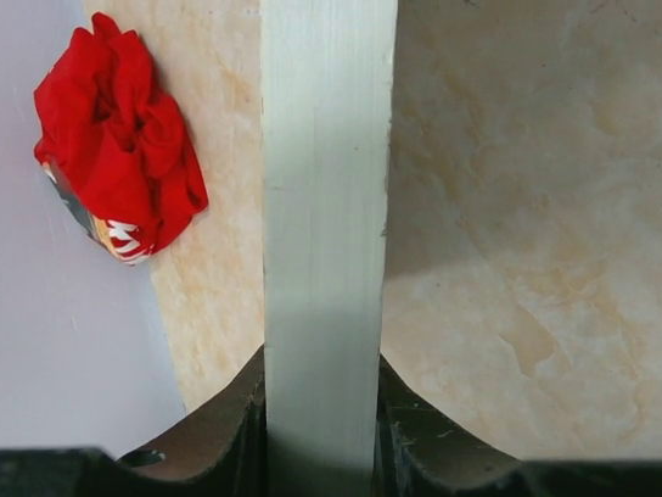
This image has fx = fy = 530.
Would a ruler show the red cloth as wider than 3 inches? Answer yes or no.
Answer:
Yes
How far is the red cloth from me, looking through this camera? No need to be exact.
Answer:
Approx. 19 inches
